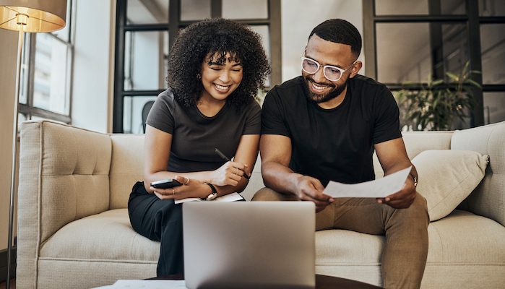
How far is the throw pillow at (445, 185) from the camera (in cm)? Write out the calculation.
Edge pixels: (411, 160), (488, 160)
Actual span ~ 31.8 cm
Span in the image = 488 - 411 = 77 px
Focal length ~ 350 px
Distance = focal length * actual span / span in the image = 350 * 31.8 / 77 = 144.5 cm
